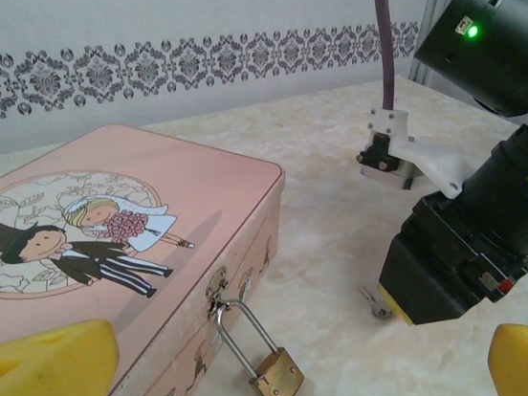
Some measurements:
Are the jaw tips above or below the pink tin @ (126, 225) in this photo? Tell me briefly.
The jaw tips appear below the pink tin @ (126, 225) in the photo.
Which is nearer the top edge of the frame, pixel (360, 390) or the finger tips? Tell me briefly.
The finger tips are closer to the top edge than pixel (360, 390).
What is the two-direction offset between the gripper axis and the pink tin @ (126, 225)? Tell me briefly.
It's 10.9 cm left and 4.1 cm down.
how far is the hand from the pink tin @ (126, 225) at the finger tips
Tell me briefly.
17.6 cm in a straight line.
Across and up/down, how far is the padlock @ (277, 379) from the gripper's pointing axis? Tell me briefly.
Move the gripper 1.5 cm left and 12.4 cm down.
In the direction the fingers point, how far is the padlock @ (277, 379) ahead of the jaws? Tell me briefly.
8.9 cm forward.
